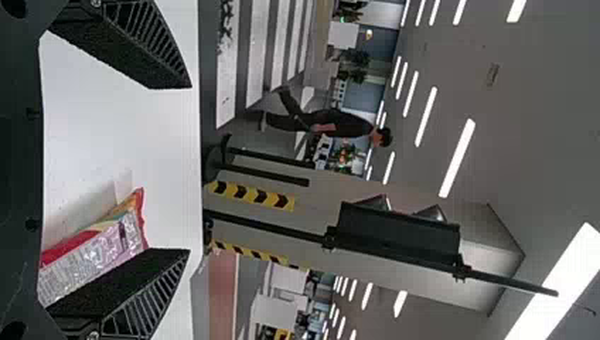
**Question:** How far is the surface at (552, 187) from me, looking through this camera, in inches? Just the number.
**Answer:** 90.8

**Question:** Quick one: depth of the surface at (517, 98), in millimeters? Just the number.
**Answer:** 3033

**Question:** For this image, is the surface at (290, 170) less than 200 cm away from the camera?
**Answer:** No.

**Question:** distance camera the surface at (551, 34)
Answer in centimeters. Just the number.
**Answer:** 271.0

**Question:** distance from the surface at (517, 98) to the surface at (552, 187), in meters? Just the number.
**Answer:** 1.143

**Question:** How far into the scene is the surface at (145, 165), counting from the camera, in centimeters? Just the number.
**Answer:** 57.2

